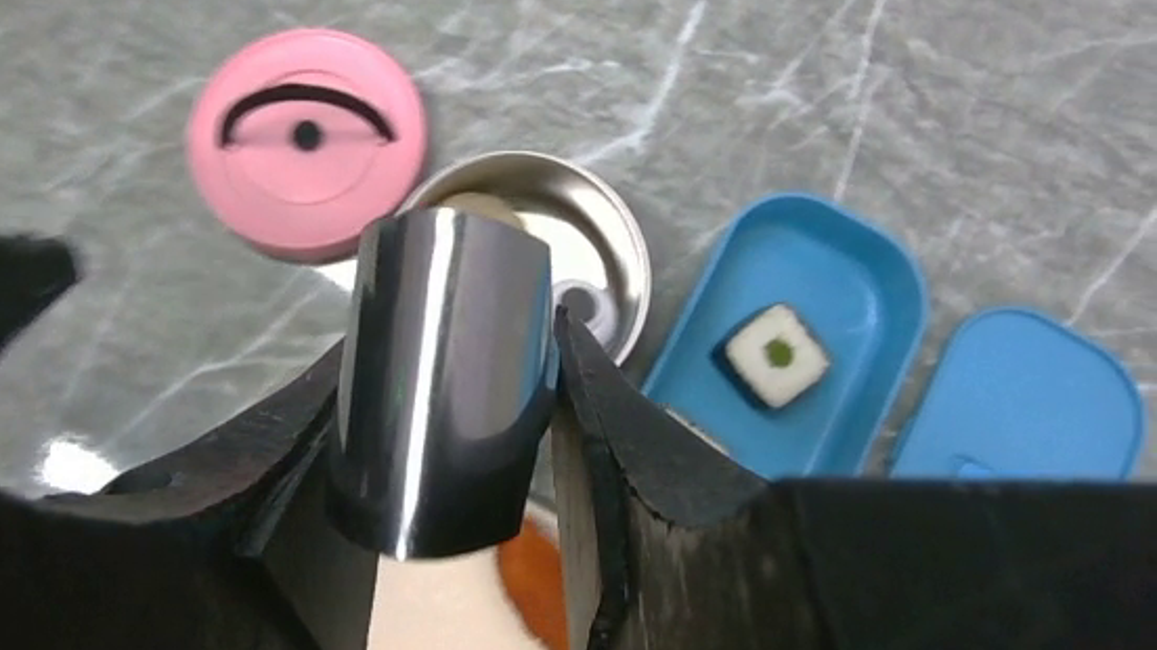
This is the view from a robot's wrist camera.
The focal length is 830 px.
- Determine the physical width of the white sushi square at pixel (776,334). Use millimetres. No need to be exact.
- That'd be about 39 mm.
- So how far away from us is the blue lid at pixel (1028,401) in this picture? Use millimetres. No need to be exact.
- It's 408 mm away.
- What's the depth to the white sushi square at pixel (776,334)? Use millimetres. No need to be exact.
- The white sushi square at pixel (776,334) sits about 395 mm away.
